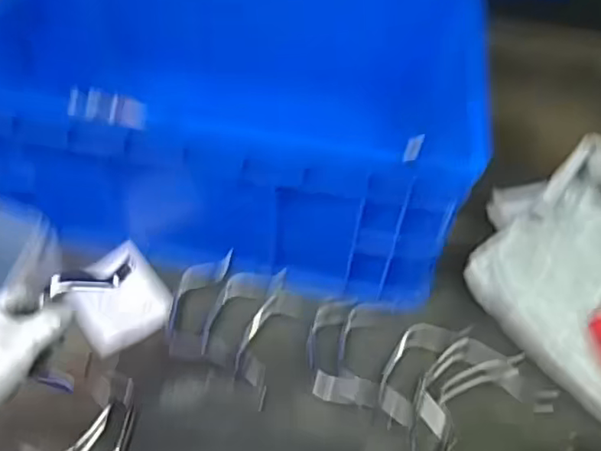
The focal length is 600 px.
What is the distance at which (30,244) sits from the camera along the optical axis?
56.1 cm

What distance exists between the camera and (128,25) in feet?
2.666

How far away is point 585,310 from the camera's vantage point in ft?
2.143

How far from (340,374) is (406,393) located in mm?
64

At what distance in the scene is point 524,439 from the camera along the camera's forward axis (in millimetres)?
571

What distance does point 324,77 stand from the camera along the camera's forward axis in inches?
33.13

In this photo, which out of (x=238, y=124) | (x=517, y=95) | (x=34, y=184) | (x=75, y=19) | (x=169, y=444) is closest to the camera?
(x=169, y=444)

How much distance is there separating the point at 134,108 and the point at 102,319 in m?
0.344

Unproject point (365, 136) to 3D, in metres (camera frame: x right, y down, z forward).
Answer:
(0.087, -0.122, 0.826)

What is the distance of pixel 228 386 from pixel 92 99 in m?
0.459

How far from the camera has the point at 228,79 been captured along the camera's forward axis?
85.3cm

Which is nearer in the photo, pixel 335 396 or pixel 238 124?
pixel 335 396

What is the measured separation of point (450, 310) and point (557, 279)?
12.4cm

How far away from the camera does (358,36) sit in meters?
0.824

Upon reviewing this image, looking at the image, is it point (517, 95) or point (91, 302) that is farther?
point (517, 95)

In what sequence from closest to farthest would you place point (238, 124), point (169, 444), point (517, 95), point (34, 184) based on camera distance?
point (169, 444)
point (34, 184)
point (238, 124)
point (517, 95)

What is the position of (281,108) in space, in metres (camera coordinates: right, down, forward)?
(-0.028, -0.167, 0.859)

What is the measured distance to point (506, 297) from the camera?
632 mm

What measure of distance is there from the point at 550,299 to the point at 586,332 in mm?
49

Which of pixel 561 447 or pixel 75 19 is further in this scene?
pixel 75 19

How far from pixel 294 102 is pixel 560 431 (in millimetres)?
525

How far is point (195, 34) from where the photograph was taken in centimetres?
83.5

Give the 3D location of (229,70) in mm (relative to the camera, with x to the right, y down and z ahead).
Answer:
(-102, -220, 850)
